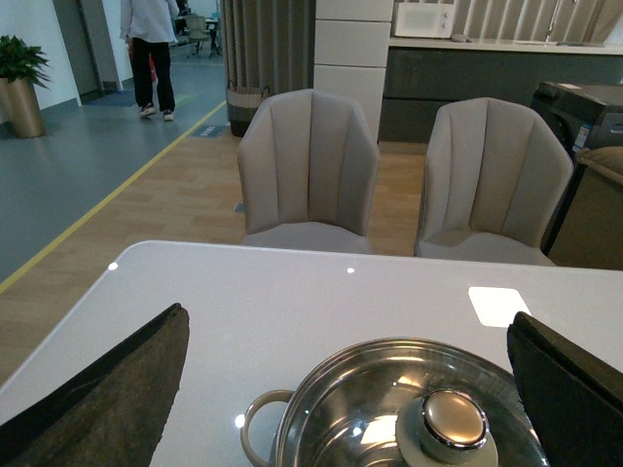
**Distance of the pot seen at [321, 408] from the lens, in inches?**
About 13.9in

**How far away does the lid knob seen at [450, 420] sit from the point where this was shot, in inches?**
About 10.6in

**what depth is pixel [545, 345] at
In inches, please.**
About 3.4in

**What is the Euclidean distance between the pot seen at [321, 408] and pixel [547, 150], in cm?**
About 128.5cm

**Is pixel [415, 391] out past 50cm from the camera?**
No

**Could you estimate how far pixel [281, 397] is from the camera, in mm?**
About 376mm

